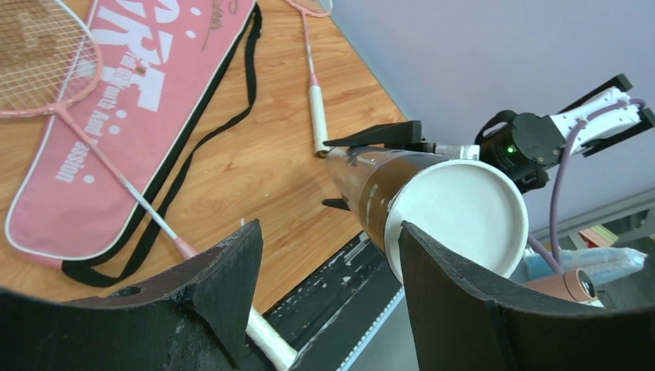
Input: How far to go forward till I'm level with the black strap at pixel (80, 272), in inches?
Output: Around 2.6 in to go.
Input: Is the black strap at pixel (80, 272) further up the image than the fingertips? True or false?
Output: False.
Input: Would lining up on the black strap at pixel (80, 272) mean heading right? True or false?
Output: False.
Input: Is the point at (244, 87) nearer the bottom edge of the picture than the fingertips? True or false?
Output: False.
